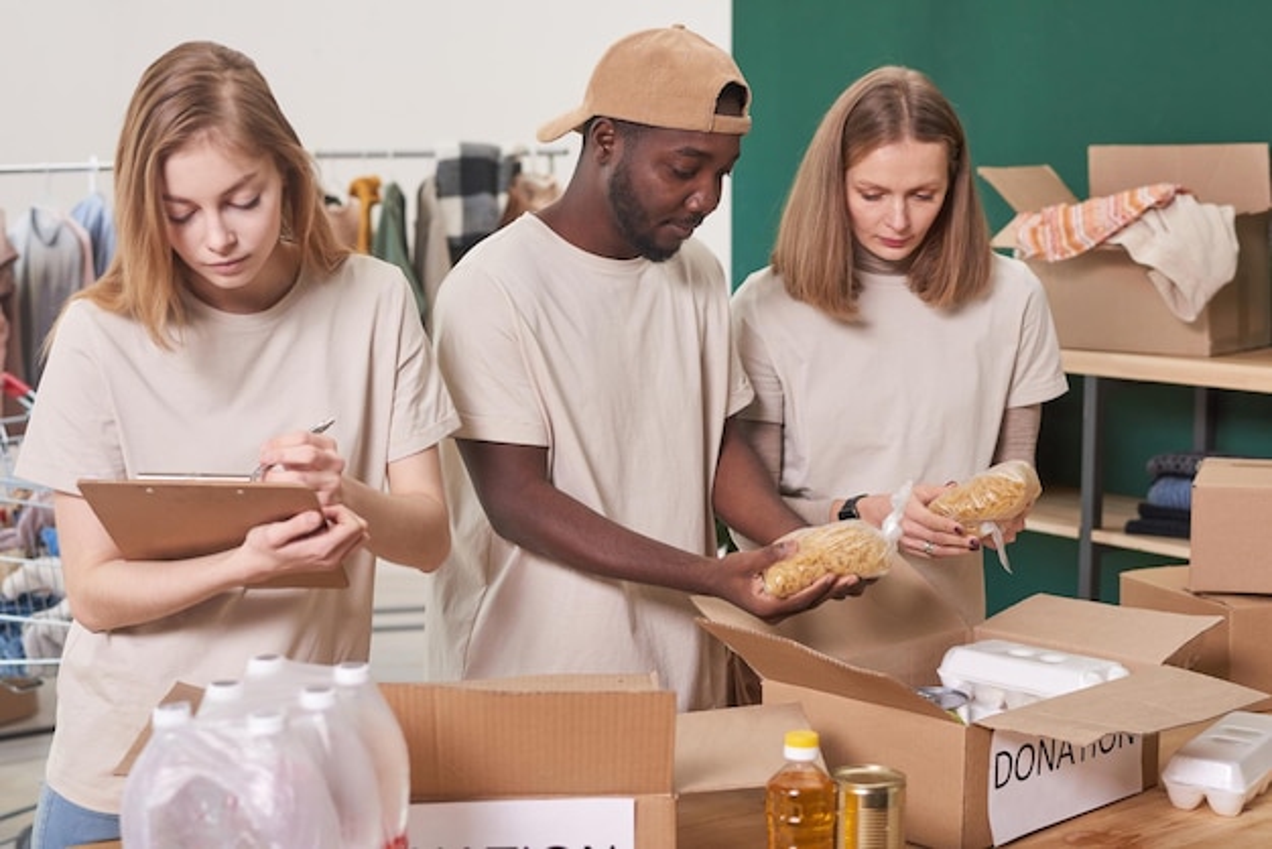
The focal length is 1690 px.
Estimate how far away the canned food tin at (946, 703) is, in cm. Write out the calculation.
Opposite edges: (919, 688), (968, 723)
True size ≈ 6.4 cm
Size in the image = sqrt((968 - 919)^2 + (723 - 688)^2) = 60 px
Depth = focal length * true size / size in the image = 1690 * 6.4 / 60 = 180.3 cm
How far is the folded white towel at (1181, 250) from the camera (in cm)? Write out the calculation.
Opposite edges: (1117, 233), (1197, 319)
True size ≈ 25.3 cm
Size in the image = sqrt((1197 - 1117)^2 + (319 - 233)^2) = 117 px
Depth = focal length * true size / size in the image = 1690 * 25.3 / 117 = 365.4 cm
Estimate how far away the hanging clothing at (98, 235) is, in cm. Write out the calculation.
Opposite edges: (80, 200), (107, 270)
True size ≈ 20.9 cm
Size in the image = sqrt((107 - 80)^2 + (270 - 200)^2) = 75 px
Depth = focal length * true size / size in the image = 1690 * 20.9 / 75 = 470.9 cm
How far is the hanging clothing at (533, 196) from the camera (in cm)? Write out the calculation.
Opposite edges: (502, 217), (560, 190)
True size ≈ 19.5 cm
Size in the image = sqrt((560 - 502)^2 + (217 - 190)^2) = 64 px
Depth = focal length * true size / size in the image = 1690 * 19.5 / 64 = 514.9 cm
